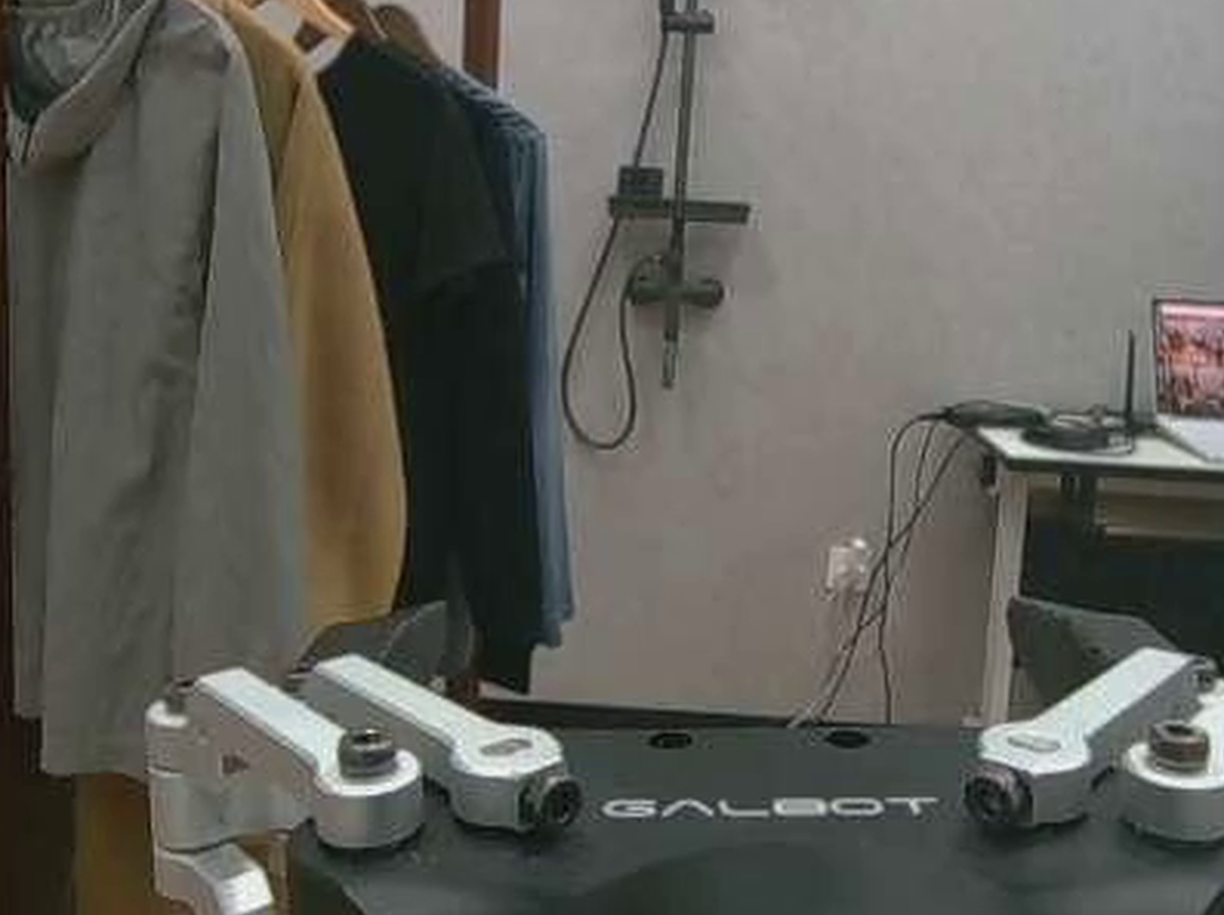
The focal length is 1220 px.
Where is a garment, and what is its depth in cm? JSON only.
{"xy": [448, 281], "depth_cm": 123.2}
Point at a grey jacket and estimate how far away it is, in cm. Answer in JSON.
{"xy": [158, 562], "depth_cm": 97.5}
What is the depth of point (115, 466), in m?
0.965
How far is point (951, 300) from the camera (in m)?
2.456
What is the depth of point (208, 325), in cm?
92.1
